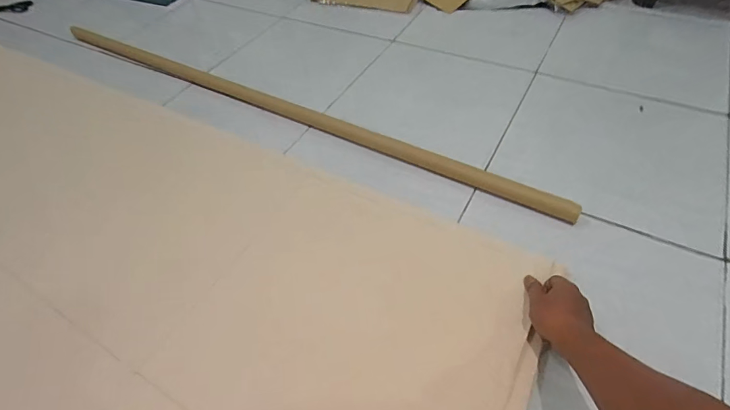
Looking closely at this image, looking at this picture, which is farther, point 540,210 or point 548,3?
point 548,3

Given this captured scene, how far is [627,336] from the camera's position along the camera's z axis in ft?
1.905

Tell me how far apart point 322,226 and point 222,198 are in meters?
0.182

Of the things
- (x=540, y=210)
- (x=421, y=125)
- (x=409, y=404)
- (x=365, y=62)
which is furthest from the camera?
(x=365, y=62)

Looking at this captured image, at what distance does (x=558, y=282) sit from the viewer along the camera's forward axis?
0.550m

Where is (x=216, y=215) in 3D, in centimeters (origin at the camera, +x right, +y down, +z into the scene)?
(-25.2, 1.8, 66.6)

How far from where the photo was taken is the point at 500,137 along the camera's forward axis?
84.5 cm

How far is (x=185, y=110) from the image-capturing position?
0.910m

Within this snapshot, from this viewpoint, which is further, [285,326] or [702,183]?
[702,183]

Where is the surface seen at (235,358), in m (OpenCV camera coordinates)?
(-0.185, 0.219, 0.560)

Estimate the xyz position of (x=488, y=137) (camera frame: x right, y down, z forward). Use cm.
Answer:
(26.8, -14.7, 85.3)

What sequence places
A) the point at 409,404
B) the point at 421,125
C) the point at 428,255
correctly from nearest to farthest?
1. the point at 409,404
2. the point at 428,255
3. the point at 421,125

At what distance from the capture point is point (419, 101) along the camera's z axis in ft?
3.178

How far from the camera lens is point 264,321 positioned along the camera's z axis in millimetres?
589

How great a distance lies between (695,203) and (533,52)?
55.4 centimetres

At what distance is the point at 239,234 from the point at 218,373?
218 millimetres

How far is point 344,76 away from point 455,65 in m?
0.294

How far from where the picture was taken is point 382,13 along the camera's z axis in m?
1.172

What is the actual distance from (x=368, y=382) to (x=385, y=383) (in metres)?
0.023

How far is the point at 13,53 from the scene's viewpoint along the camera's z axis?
118.5 cm

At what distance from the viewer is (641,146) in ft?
2.520

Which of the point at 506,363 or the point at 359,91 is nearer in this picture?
the point at 506,363

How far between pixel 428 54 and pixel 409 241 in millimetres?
629
